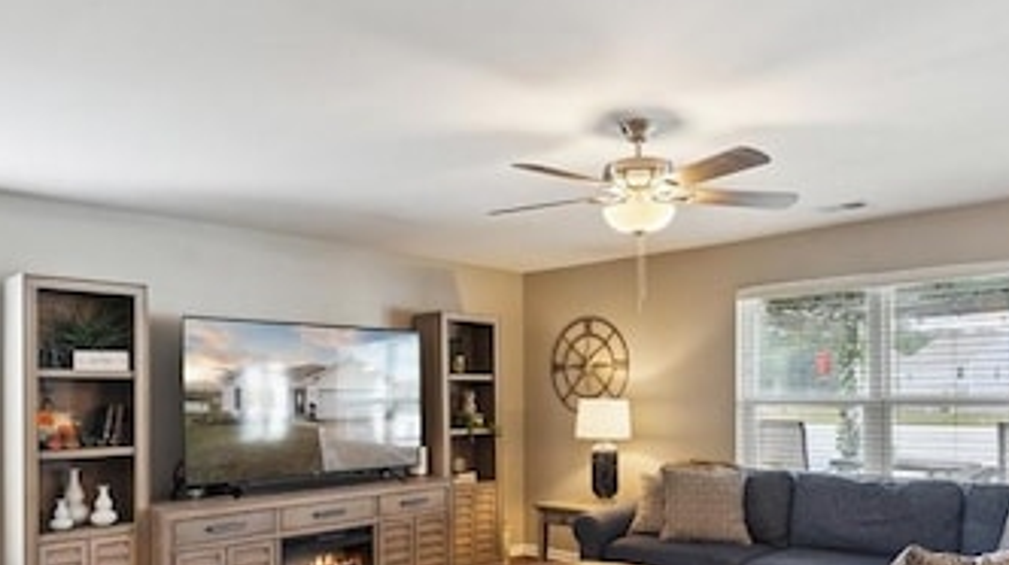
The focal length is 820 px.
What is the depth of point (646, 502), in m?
4.949
